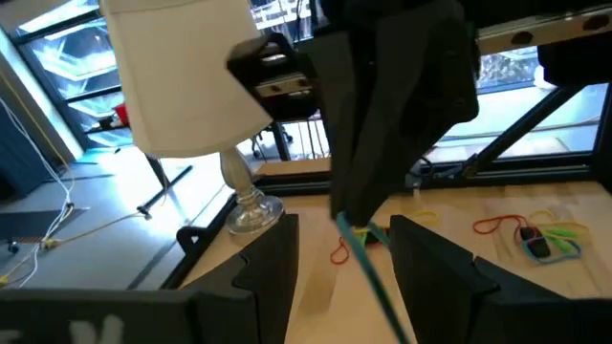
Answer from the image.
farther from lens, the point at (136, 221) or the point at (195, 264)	The point at (136, 221)
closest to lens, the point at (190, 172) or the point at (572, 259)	The point at (572, 259)
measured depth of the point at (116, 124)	2.38 m
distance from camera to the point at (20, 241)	2.90 m
